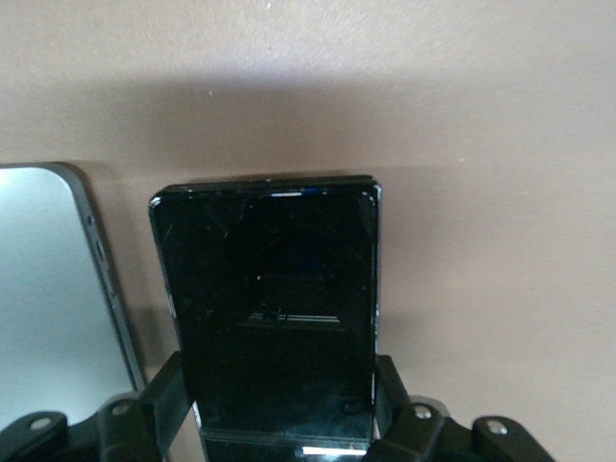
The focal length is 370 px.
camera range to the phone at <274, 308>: 4.8 inches.
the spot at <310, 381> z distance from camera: 5.2 inches.
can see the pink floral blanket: No.
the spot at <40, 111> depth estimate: 4.9 inches.
